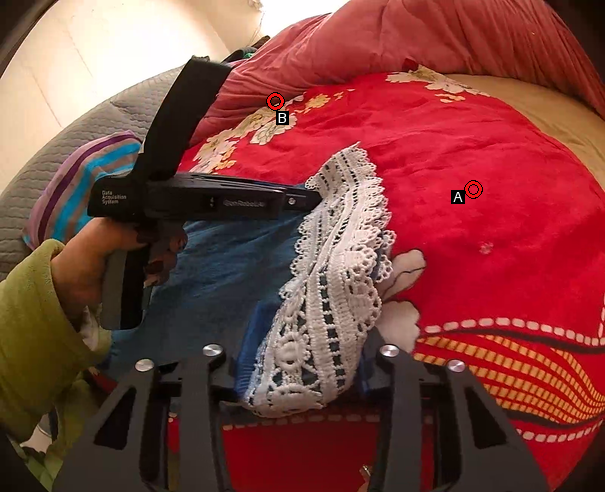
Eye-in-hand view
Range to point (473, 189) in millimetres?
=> I'd estimate 122 mm.
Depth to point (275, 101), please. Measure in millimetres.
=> I'd estimate 558 mm.
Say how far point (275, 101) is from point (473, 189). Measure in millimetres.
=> Close to 603 mm.
